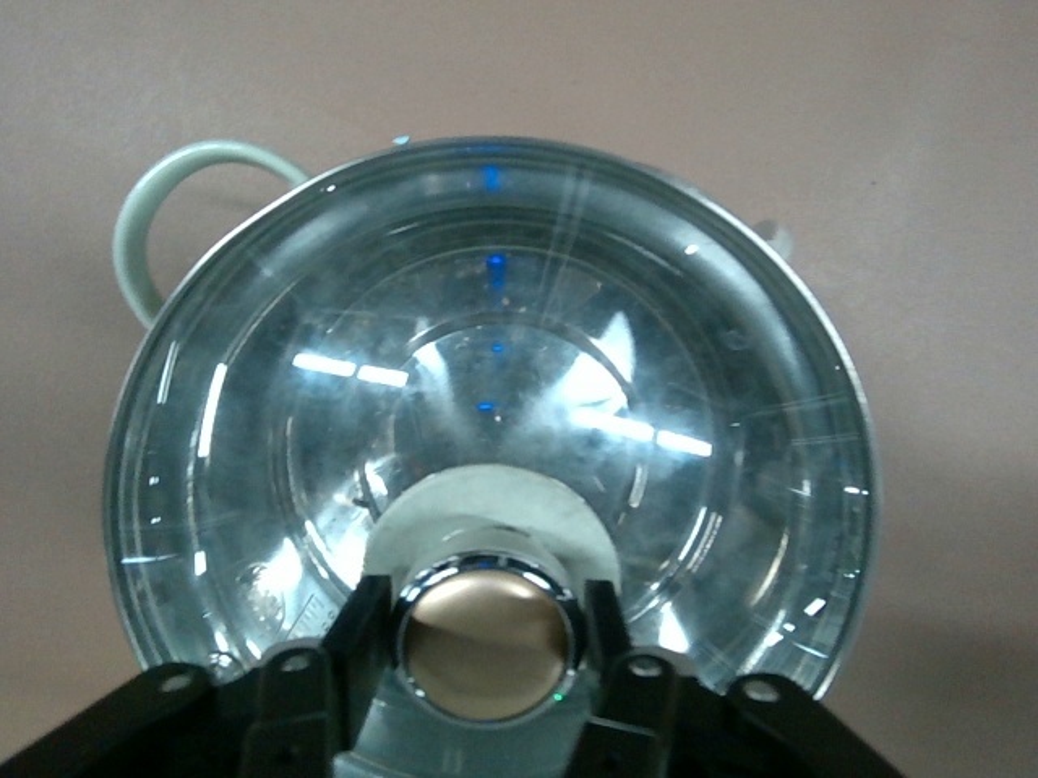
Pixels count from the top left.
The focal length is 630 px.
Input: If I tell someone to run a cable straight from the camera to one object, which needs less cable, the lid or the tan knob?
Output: the tan knob
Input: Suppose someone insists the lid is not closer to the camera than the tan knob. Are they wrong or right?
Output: right
